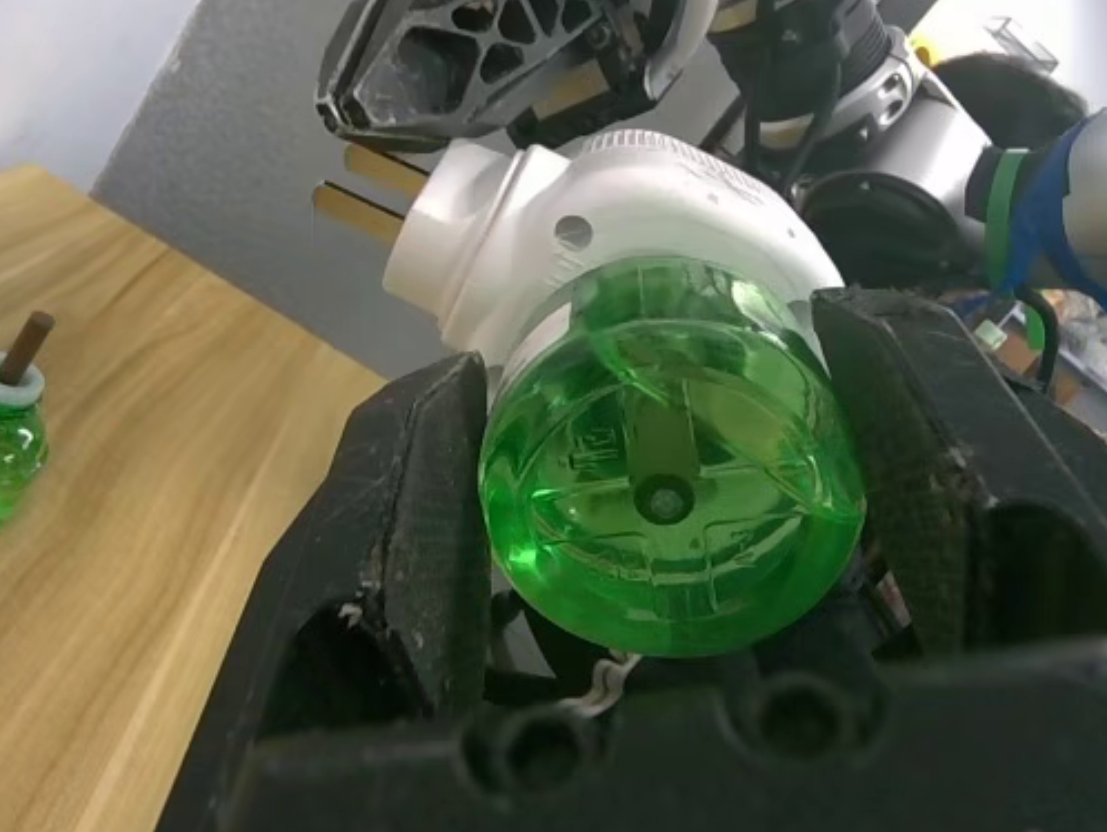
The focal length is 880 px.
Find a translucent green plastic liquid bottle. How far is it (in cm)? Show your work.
Position in the image: (674, 492)
Edge pixels: (611, 266), (714, 653)
Size in pixels = √((714 - 611)² + (653 - 266)²) = 400 px
Real size ≈ 4.7 cm
Distance = focal length · real size / size in pixels = 880 · 4.7 / 400 = 10.3 cm
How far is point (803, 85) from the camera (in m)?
0.287
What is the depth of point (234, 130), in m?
0.687
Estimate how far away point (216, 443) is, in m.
0.385
